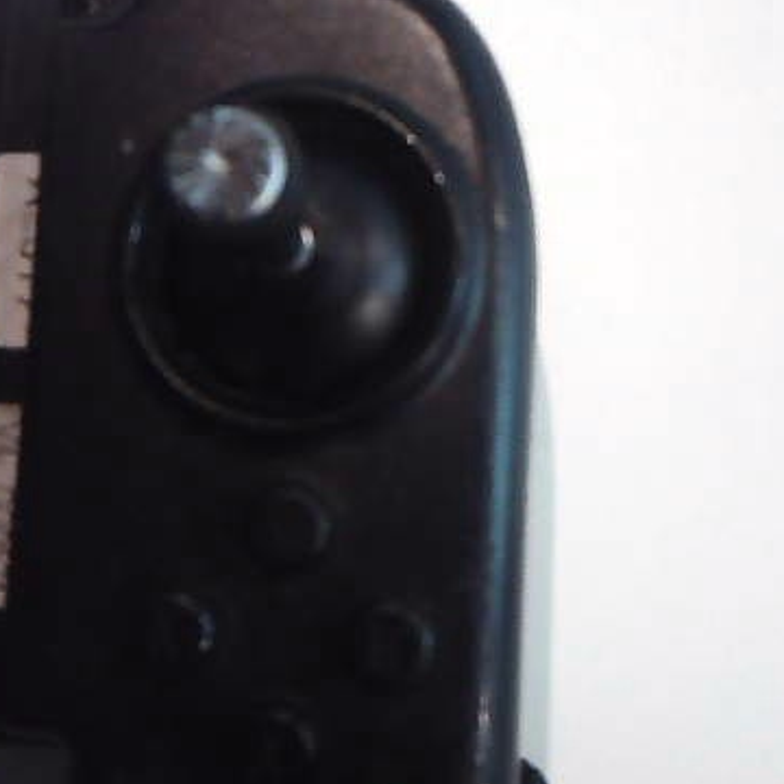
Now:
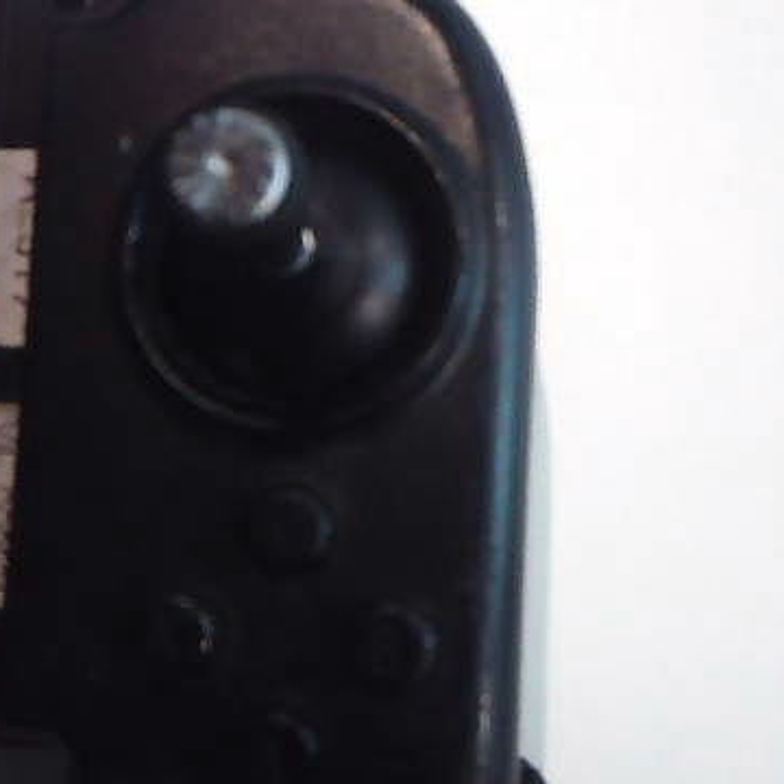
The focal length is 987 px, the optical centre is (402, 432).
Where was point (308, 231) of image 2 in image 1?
[306, 229]
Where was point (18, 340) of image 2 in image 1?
[21, 342]
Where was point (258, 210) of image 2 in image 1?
[255, 205]
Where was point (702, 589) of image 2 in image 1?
[702, 588]
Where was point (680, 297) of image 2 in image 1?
[680, 297]
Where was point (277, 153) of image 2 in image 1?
[274, 150]
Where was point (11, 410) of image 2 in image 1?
[14, 411]
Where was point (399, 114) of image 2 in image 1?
[397, 116]
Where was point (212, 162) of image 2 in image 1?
[210, 159]
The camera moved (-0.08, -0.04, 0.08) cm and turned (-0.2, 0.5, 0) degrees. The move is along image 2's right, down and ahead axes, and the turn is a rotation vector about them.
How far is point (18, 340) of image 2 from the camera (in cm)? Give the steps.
In image 1: (21, 342)
Lens distortion: small
Corrected for the turn = (21, 342) rotated by (0.2, -0.5, 0) degrees = (11, 338)
Shift in x = 11 - 18 = -7 px, too small to triangulate
Depth: about 9.7 cm
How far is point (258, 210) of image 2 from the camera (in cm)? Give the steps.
In image 1: (255, 205)
Lens distortion: small
Corrected for the turn = (255, 205) rotated by (0.2, -0.5, 0) degrees = (246, 201)
Shift in x = 246 - 258 = -12 px
Pixels from centre = 246 - 402 = -156 px
Depth = (focal length * move right - pixels from centre * move ahead) / shift = (987 * (-0.08) - (-156) * 0.08) / (-12) = (-78.96 - (-12.48)) / (-12) = -66.48 / (-12) = 5.5 cm
